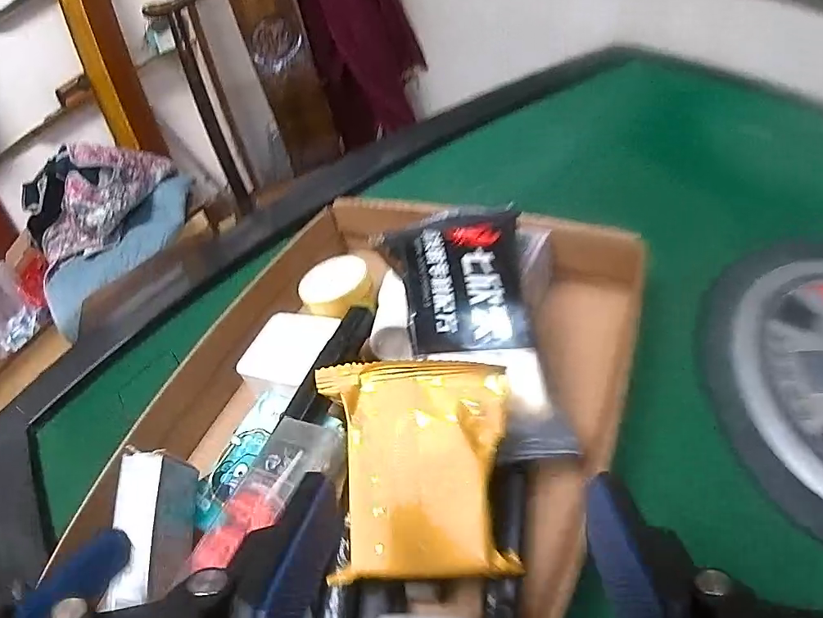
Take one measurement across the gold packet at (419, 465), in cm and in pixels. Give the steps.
Physical size ≈ 7.2 cm
Edges: (412, 361), (427, 579)
Size in the image = √((427 - 412)² + (579 - 361)²) = 219 px
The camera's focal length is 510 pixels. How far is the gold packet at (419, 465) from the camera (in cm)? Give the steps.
Depth = focal length × physical size / size in the image = 510 × 7.2 / 219 = 16.8 cm
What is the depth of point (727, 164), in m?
0.35
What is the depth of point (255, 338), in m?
0.25
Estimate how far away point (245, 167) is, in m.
1.63
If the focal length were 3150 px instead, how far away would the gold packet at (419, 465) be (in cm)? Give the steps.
Depth = focal length × physical size / size in the image = 3150 × 7.2 / 219 = 103.6 cm
